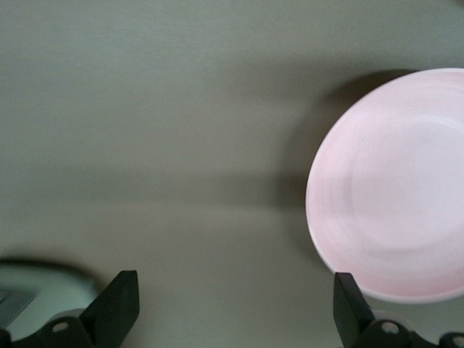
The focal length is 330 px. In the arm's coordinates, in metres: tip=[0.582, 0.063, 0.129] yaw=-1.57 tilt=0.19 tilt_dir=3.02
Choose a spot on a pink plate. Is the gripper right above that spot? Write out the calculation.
Pink plate: at (417, 205)
Going straight down, the gripper lands at: (247, 201)
Gap right in the picture: about 0.143 m
Gap up in the picture: about -0.005 m
Picture right, in the arm's axes = (cos(yaw), sin(yaw)) = (cos(-1.57), sin(-1.57)) = (0.001, -1.000)
Picture up, in the arm's axes = (-sin(yaw), cos(yaw)) = (1.000, 0.001)
Move = gap right * picture right + gap up * picture up = 0.143 * (0.001, -1.000) + (-0.005) * (1.000, 0.001) = (-0.005, -0.143) m
New position = tip + move = (0.582, 0.063) + (-0.005, -0.143) = (0.577, -0.080) m
Distance to move = sqrt((-0.005)^2 + (-0.143)^2) = 0.143 m
Lined up (within 0.02 m)? 0.143 >= 0.02, so no
